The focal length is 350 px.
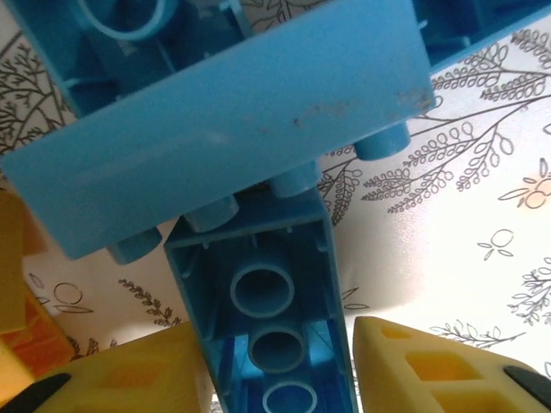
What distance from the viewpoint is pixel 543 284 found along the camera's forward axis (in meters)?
0.10

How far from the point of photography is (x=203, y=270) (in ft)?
0.26

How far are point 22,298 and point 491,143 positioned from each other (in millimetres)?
118

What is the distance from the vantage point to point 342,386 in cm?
8.6

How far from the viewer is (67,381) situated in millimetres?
63

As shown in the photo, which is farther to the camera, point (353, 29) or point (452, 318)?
point (452, 318)

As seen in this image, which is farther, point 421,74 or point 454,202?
point 454,202

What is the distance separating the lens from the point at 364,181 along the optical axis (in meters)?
0.09

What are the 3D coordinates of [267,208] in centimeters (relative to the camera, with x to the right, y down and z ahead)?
(-0.2, 0.0, 7.1)

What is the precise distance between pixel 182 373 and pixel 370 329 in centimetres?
4.3

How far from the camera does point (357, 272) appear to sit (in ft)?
0.32

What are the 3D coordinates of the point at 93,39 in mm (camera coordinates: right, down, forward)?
(-34, -31, 65)

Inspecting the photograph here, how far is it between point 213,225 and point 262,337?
0.122ft

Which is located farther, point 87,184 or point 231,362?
point 231,362

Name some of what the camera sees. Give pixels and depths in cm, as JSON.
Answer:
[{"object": "light-blue lego", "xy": [274, 303], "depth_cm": 7.4}, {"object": "larger blue lego", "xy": [222, 124], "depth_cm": 5.0}]

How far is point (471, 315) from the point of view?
10.3cm

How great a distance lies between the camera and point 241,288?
0.08 m
